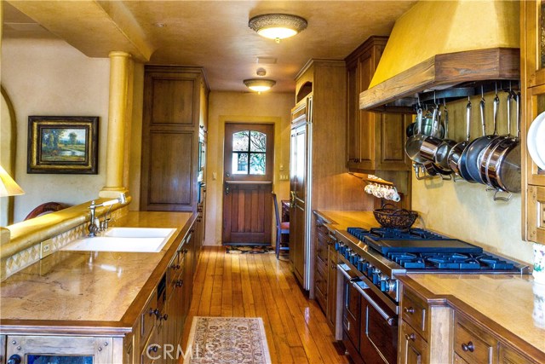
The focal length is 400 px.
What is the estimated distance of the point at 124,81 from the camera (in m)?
3.67

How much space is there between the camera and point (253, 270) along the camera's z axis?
5340mm

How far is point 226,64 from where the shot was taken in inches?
188

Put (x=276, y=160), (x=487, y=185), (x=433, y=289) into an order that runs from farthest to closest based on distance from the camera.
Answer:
1. (x=276, y=160)
2. (x=487, y=185)
3. (x=433, y=289)

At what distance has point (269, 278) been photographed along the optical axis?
4992mm

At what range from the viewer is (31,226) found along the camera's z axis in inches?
77.8

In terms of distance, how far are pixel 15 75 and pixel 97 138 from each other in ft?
3.38

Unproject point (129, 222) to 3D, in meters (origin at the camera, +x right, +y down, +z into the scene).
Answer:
(-1.18, 0.34, 3.29)

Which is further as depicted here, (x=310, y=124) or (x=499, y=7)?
(x=310, y=124)

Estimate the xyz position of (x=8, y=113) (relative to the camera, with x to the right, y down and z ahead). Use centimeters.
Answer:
(-259, -67, 393)

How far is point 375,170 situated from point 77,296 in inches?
101

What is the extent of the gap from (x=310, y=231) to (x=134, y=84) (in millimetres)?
2615

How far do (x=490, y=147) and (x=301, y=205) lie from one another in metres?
2.75

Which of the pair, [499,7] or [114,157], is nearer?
[499,7]

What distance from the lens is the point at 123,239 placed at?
2635 millimetres

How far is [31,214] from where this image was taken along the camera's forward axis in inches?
147

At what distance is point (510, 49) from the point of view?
1.79 meters

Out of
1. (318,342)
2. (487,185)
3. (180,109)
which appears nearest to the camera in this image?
(487,185)

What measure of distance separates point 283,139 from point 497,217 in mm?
4864

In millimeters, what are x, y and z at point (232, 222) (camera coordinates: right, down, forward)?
(-703, 696, 6973)

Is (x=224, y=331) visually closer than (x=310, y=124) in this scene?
Yes

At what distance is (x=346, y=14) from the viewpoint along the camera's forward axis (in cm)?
306

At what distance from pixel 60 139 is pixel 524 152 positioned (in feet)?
12.8
